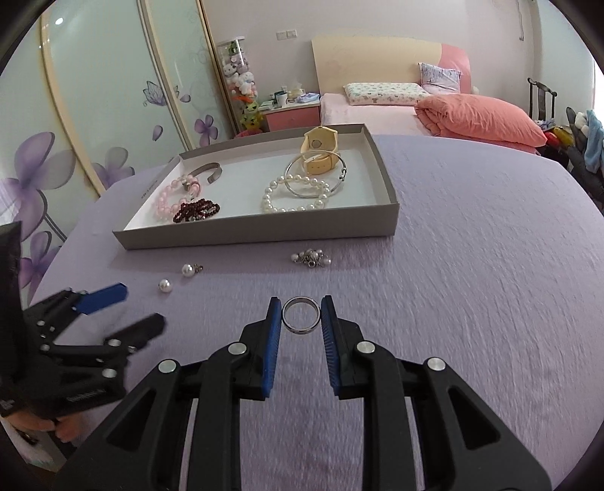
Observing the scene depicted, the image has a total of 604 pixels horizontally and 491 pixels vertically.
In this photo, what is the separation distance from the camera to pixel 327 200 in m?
0.236

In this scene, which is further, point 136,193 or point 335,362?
point 136,193

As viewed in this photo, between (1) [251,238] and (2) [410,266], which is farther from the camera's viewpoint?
(1) [251,238]

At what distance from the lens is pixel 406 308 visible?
14.8 centimetres

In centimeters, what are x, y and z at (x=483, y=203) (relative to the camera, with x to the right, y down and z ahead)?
(20.8, -4.8, 20.4)

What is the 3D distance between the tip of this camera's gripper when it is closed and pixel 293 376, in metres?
0.046

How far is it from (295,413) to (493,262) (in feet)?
0.648

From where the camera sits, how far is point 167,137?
1.166 m

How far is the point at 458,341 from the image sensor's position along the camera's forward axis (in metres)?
0.121

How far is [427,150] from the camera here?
29.6 cm

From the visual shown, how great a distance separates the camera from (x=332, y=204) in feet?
0.770

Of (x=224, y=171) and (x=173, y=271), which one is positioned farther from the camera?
(x=224, y=171)

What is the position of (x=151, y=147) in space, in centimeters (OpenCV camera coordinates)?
(-86.1, -56.6, 105.4)

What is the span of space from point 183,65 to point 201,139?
0.634 metres

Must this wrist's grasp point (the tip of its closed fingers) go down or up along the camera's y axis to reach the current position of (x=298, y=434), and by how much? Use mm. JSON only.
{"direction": "down", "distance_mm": 74}

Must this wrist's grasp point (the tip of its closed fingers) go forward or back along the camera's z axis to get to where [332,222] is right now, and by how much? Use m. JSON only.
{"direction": "forward", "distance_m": 0.056}

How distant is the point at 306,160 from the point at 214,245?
5.66 inches

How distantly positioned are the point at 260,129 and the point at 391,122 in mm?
1210

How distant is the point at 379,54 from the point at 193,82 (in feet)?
5.072

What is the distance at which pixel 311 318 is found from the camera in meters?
0.160

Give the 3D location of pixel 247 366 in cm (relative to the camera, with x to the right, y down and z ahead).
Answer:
(-1.8, 4.0, 6.9)

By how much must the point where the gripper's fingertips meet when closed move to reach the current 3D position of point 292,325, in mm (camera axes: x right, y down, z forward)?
(-7, 19, 27)

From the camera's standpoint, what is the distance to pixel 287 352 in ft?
0.464

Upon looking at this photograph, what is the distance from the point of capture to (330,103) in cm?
153.1

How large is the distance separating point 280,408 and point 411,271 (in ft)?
0.445

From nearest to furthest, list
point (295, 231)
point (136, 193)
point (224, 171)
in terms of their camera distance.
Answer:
1. point (295, 231)
2. point (224, 171)
3. point (136, 193)

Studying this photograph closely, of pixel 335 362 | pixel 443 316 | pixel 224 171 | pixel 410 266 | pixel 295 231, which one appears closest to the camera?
pixel 335 362
